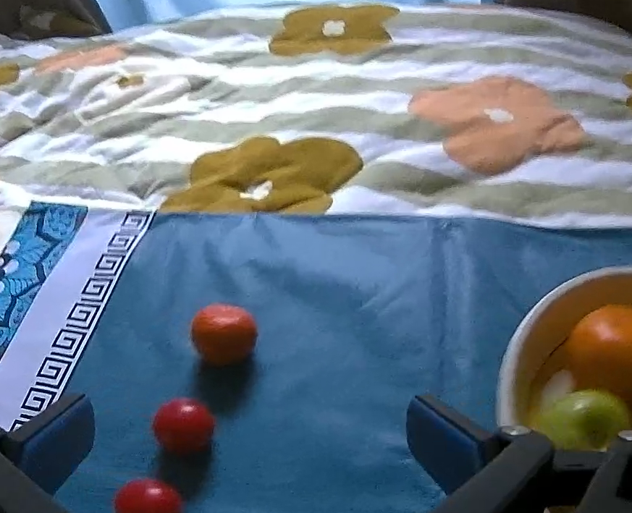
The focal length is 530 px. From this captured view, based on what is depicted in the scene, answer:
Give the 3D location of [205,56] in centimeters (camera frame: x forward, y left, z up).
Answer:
(108.7, 22.9, 43.1)

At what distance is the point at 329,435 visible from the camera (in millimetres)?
275

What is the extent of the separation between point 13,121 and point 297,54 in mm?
609

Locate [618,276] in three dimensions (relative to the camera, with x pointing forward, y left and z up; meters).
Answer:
(0.290, -0.184, -0.011)

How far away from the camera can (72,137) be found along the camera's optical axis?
0.928 m

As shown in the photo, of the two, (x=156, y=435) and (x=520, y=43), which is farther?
(x=520, y=43)

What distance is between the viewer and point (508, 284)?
1.107 feet

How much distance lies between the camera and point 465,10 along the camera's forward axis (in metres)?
1.098

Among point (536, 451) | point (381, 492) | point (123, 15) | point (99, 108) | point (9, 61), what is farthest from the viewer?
point (123, 15)

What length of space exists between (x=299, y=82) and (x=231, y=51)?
9.43 inches

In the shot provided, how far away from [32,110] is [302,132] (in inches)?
23.78

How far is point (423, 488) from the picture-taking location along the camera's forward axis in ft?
0.811

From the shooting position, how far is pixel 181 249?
390mm

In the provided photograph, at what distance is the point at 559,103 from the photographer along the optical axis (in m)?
0.839

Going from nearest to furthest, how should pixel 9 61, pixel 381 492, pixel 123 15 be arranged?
1. pixel 381 492
2. pixel 9 61
3. pixel 123 15

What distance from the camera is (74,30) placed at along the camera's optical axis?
144.8 cm

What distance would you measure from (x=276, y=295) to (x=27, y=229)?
239 millimetres

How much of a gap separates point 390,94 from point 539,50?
363mm

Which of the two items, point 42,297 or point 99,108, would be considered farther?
point 99,108

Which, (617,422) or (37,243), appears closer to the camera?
(617,422)

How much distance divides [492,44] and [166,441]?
3.271 feet

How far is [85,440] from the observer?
114 mm

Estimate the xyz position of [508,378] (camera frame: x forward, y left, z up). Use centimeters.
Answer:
(25.0, -9.6, -5.9)
